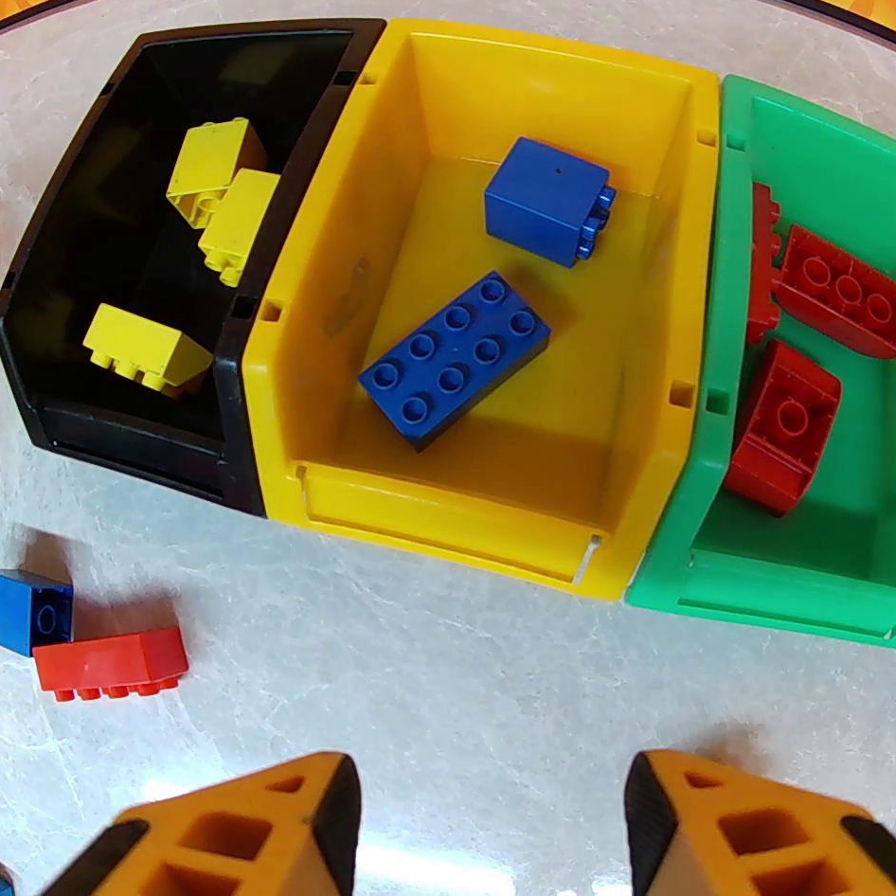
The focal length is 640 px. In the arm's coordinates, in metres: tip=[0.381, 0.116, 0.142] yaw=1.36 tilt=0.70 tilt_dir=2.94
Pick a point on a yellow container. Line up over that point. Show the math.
Yellow container: at (434, 514)
Going straight down, the gripper lands at: (486, 665)
Error right in the picture: about -0.016 m
Error up in the picture: about 0.051 m
Picture right, in the arm's axes = (cos(yaw), sin(yaw)) = (cos(1.36), sin(1.36)) = (0.209, 0.978)
Picture up, in the arm's axes = (-sin(yaw), cos(yaw)) = (-0.978, 0.209)
Move = error right * picture right + error up * picture up = -0.016 * (0.209, 0.978) + 0.051 * (-0.978, 0.209) = (-0.053, -0.005) m
New position = tip + move = (0.381, 0.116) + (-0.053, -0.005) = (0.328, 0.111) m
Length of the move = sqrt((-0.053)^2 + (-0.005)^2) = 0.053 m
Lined up before moving (within 0.02 m)? 0.053 >= 0.02, so no
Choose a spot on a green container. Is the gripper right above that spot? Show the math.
Green container: at (811, 590)
Going straight down, the gripper lands at: (486, 665)
Error right in the picture: about 0.105 m
Error up in the picture: about 0.022 m
Picture right, in the arm's axes = (cos(yaw), sin(yaw)) = (cos(1.36), sin(1.36)) = (0.209, 0.978)
Picture up, in the arm's axes = (-sin(yaw), cos(yaw)) = (-0.978, 0.209)
Move = error right * picture right + error up * picture up = 0.105 * (0.209, 0.978) + 0.022 * (-0.978, 0.209) = (0.000, 0.107) m
New position = tip + move = (0.381, 0.116) + (0.000, 0.107) = (0.381, 0.223) m
Length of the move = sqrt(0.000^2 + 0.107^2) = 0.107 m
Lined up (within 0.02 m)? 0.107 >= 0.02, so no
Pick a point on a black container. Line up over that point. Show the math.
Black container: at (140, 457)
Going straight down, the gripper lands at: (486, 665)
Error right in the picture: about -0.125 m
Error up in the picture: about 0.070 m
Picture right, in the arm's axes = (cos(yaw), sin(yaw)) = (cos(1.36), sin(1.36)) = (0.209, 0.978)
Picture up, in the arm's axes = (-sin(yaw), cos(yaw)) = (-0.978, 0.209)
Move = error right * picture right + error up * picture up = -0.125 * (0.209, 0.978) + 0.070 * (-0.978, 0.209) = (-0.095, -0.108) m
New position = tip + move = (0.381, 0.116) + (-0.095, -0.108) = (0.286, 0.008) m
Length of the move = sqrt((-0.095)^2 + (-0.108)^2) = 0.144 m
Lined up before moving (within 0.02 m)? 0.144 >= 0.02, so no
